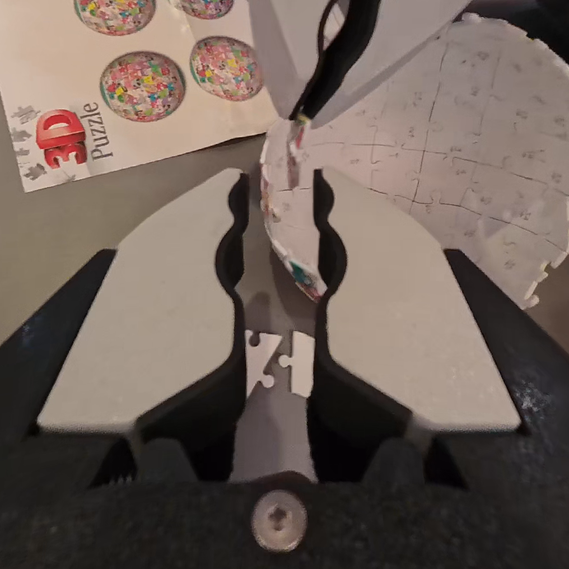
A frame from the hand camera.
Give me the range from the camera to the spot at pixel (346,404). Give it in centimetres. Format: JSON
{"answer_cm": 7.4}
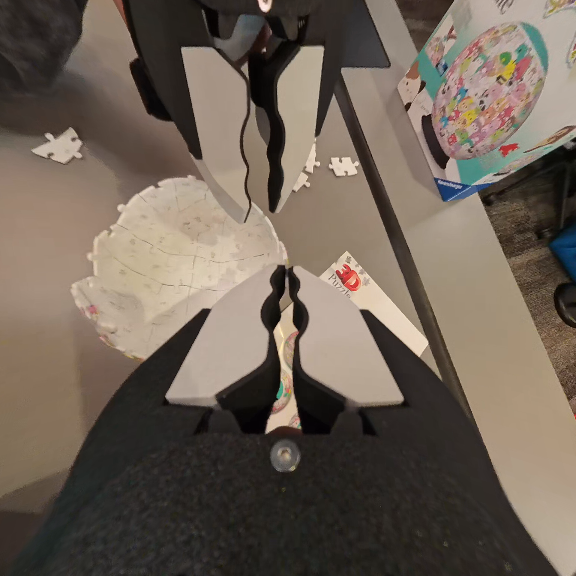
Give me the range from the camera to the spot at pixel (245,341). Give it in centimetres. Format: JSON
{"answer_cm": 8.0}
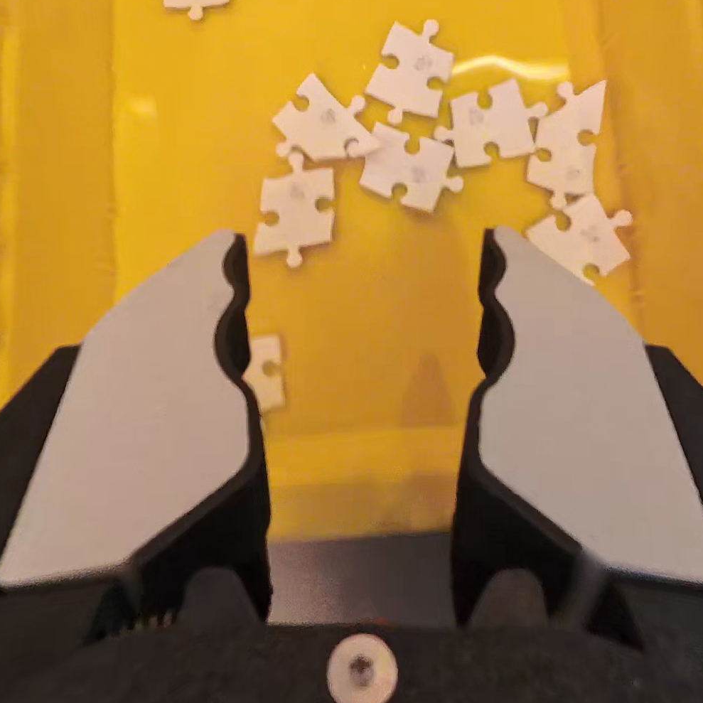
Give me the range from the camera to the spot at pixel (324,89). Give it in centimetres. Format: JSON
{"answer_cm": 19.5}
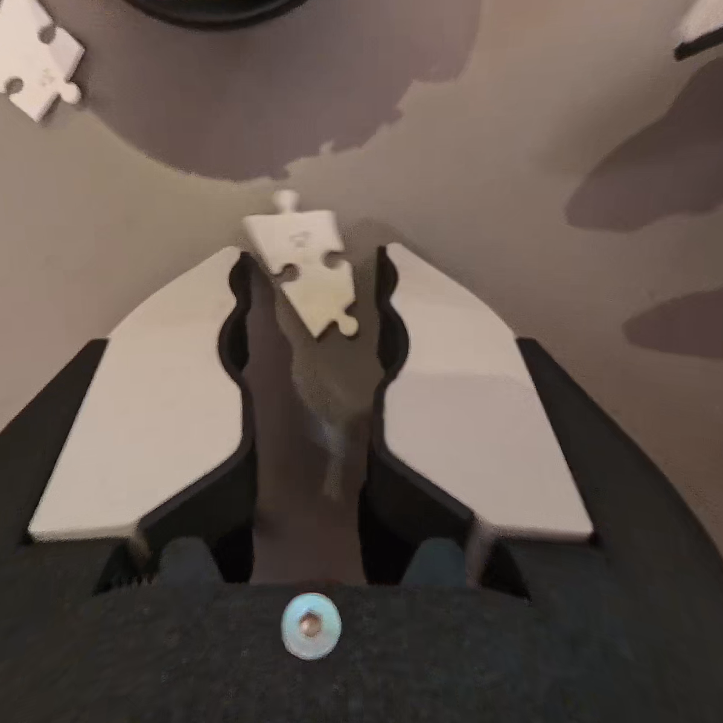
Give me the range from the camera to the spot at pixel (591,88). Give it in centimetres. Format: JSON
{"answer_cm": 14.0}
